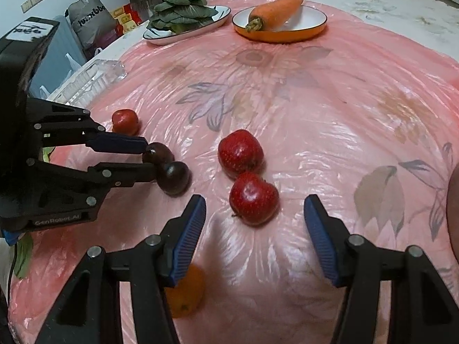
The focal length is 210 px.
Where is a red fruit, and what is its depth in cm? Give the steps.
Location: (254, 198)
Endpoints: (232, 186), (274, 214)
Span in the image = sqrt((274 - 232)^2 + (214 - 186)^2) = 50 px
Physical span ≈ 3.2 cm
Depth = focal length * physical span / span in the image = 210 * 3.2 / 50 = 13.4 cm
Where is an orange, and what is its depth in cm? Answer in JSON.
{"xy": [183, 298], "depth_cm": 8.9}
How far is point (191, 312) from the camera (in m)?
0.10
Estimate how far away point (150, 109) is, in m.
0.22
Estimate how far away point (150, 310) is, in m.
0.04
